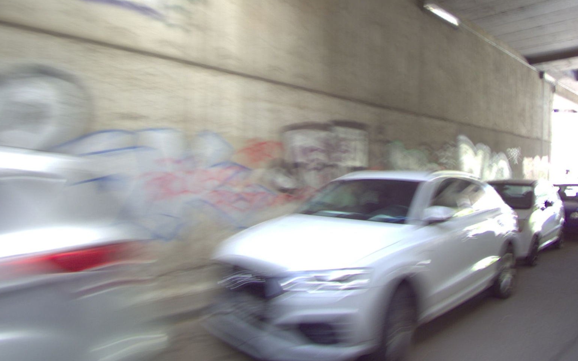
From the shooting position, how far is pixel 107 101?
3899 millimetres

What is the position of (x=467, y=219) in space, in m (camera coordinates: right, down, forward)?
(1.86, 0.40, 3.84)

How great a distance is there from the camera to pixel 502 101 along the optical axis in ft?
34.7

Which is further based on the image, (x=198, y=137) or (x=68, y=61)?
(x=198, y=137)

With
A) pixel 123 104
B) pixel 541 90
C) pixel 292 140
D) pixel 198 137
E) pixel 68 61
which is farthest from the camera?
pixel 541 90

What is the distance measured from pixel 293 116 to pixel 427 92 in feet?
12.9

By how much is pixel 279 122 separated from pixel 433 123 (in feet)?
14.2

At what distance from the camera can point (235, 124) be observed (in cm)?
488

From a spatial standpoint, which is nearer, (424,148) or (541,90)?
(424,148)

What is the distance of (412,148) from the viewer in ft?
24.9

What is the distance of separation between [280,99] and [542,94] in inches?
468

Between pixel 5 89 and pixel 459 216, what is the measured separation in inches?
175

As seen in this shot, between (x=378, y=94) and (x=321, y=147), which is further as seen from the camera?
(x=378, y=94)

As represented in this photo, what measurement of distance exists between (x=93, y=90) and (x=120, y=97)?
26cm

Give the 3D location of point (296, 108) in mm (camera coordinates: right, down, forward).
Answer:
(119, -1044, 5554)

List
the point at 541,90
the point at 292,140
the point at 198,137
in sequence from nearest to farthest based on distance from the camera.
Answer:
the point at 198,137 < the point at 292,140 < the point at 541,90

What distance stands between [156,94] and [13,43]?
4.30 ft

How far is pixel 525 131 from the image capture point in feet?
38.7

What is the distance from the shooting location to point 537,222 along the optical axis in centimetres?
639

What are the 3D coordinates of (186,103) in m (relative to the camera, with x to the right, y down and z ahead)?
(-1.22, -0.89, 4.43)

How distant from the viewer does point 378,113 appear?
6.82 meters

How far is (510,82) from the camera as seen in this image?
10799 millimetres

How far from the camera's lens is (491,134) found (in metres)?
10.1
